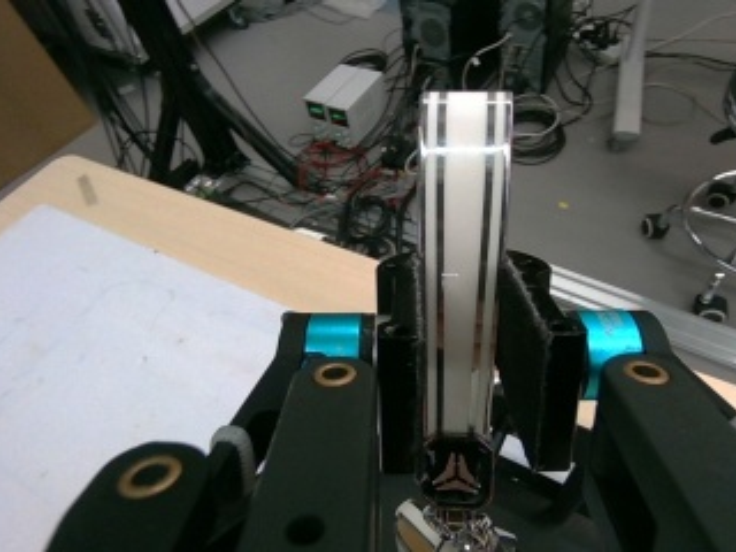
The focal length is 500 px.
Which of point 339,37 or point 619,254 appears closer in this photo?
point 619,254

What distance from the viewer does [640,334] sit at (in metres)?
0.076

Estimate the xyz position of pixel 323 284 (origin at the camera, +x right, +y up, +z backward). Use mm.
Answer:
(-40, -7, -466)

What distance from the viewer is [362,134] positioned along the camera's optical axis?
1.537m

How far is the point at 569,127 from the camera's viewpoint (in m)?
1.468

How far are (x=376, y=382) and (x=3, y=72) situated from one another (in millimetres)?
2010

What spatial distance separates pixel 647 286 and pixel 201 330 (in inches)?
40.13

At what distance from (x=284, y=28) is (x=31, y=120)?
1027 millimetres

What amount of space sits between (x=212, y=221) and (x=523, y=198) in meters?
0.992

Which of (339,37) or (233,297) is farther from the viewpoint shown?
(339,37)

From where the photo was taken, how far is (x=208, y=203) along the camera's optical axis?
0.566m

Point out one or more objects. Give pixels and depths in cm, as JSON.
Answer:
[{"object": "white key fob", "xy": [468, 265], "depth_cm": 9.3}]

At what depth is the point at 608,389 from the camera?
0.065 m

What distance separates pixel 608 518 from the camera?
0.214 feet

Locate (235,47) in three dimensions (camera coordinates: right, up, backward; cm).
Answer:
(-54.9, 96.0, -213.2)

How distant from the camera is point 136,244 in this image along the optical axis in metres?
0.518

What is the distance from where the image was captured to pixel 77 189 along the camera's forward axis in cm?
62.4

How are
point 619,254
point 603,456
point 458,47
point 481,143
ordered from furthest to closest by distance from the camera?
point 458,47
point 619,254
point 481,143
point 603,456
